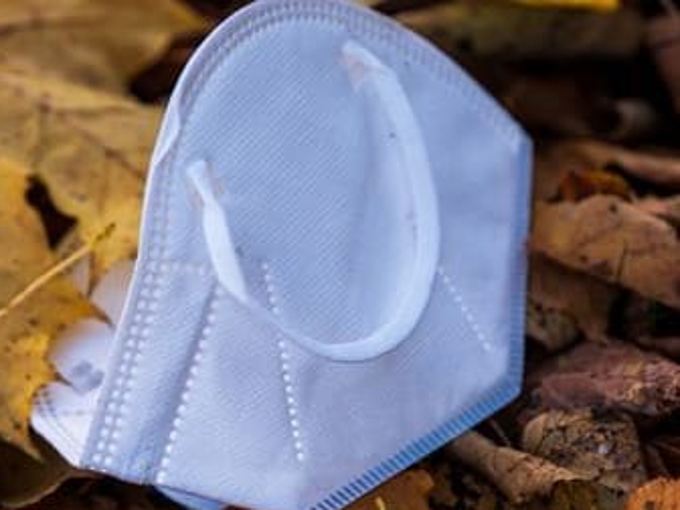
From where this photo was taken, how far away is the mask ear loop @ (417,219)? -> 531 mm
